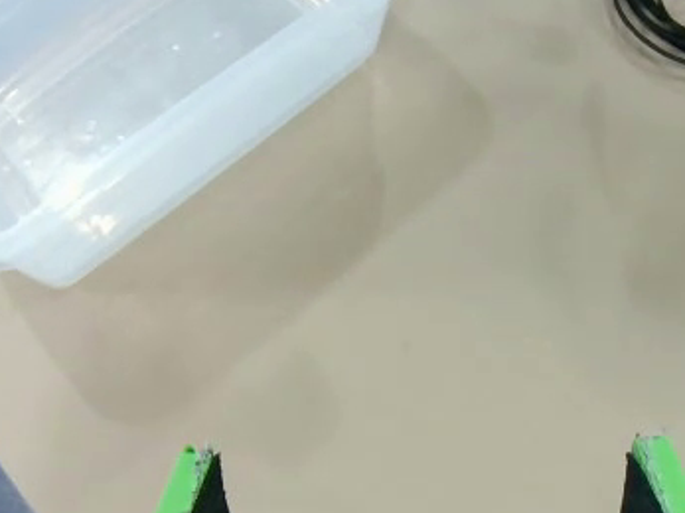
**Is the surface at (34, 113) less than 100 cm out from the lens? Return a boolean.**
true

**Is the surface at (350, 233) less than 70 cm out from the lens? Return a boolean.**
true

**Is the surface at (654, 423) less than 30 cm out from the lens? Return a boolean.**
false

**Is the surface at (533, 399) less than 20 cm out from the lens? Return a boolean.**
false

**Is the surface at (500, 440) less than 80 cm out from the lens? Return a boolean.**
true

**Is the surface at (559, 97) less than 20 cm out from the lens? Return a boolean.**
false

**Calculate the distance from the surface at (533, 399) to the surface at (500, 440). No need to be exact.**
3 cm

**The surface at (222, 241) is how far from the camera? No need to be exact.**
46 cm

